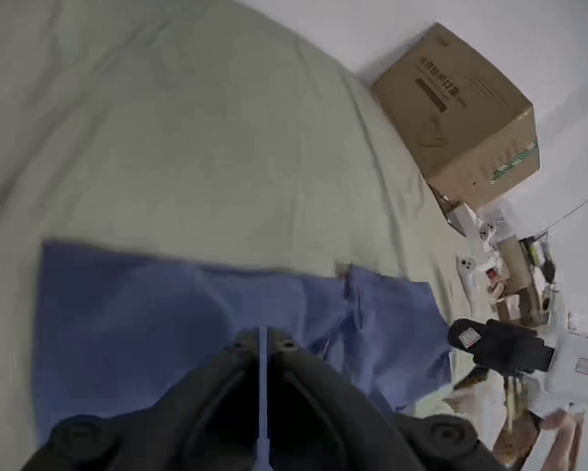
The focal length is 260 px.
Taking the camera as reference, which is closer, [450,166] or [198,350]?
[198,350]

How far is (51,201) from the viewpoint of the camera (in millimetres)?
123

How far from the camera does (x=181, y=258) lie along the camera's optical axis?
0.577 ft

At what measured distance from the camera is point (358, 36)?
2.866ft

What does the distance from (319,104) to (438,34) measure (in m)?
0.92

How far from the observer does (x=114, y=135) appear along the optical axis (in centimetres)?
17.6

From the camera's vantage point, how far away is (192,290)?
164mm

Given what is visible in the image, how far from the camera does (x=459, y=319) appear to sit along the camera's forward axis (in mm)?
254

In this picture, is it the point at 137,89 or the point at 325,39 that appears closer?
the point at 137,89

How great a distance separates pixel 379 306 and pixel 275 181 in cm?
18.2

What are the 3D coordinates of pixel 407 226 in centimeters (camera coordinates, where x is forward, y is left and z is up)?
(49.0, -22.7, 1.6)

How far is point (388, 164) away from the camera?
59.8 cm

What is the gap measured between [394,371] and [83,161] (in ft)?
1.11

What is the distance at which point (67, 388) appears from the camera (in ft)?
0.29

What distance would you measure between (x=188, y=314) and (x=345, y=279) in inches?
7.10

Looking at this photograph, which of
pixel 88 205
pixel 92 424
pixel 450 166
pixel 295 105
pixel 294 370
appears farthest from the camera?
pixel 450 166

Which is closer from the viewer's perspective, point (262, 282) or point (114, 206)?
point (114, 206)

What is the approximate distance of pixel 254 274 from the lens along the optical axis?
210mm

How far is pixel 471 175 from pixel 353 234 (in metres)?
0.83

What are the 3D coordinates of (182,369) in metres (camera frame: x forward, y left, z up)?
(0.137, 0.066, -0.084)

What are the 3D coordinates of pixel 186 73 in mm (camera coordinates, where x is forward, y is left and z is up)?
(276, 136, 212)

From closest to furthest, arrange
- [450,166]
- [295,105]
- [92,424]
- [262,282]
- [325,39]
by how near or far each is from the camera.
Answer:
1. [92,424]
2. [262,282]
3. [295,105]
4. [450,166]
5. [325,39]

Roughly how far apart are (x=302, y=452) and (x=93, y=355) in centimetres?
12.2
